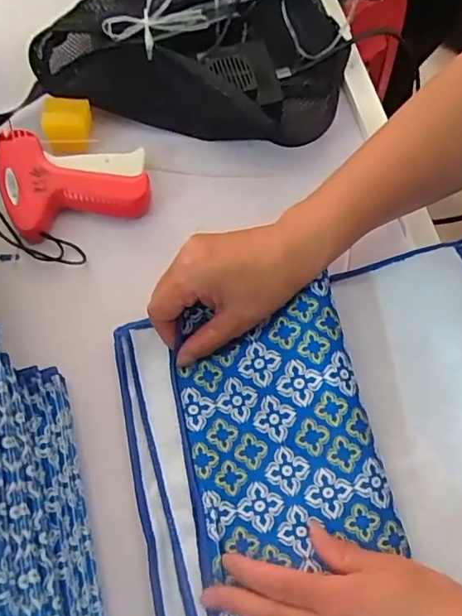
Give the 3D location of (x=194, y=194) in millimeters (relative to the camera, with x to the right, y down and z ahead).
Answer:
(-32, -100, 467)

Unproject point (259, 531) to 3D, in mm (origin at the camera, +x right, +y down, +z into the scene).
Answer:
(19, 152, 335)

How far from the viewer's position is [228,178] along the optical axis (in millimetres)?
471

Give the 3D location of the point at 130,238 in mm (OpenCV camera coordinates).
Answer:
(-86, -58, 445)

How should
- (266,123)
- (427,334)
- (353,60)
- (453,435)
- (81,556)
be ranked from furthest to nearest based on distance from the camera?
(353,60) > (266,123) > (427,334) > (453,435) > (81,556)

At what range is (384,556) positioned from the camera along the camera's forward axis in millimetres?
302

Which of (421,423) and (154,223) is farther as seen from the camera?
(154,223)

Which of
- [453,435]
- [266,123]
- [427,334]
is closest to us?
[453,435]

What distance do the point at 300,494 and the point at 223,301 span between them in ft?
0.466

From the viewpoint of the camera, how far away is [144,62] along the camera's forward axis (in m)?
0.449

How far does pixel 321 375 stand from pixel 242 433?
0.071 m

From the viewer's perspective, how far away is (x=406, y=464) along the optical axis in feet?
1.192

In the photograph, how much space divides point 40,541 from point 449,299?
0.345 metres

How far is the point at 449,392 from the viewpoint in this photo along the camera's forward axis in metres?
0.384

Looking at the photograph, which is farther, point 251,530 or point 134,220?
point 134,220

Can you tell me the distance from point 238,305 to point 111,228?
15.3 centimetres

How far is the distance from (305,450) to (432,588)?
11.1 centimetres

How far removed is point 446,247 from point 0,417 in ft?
1.172

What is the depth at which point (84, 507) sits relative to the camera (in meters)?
0.334

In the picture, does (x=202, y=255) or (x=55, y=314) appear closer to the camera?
(x=202, y=255)

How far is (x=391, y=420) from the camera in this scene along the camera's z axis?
37.8 centimetres

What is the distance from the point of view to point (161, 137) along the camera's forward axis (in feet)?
1.579

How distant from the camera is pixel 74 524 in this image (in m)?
0.322
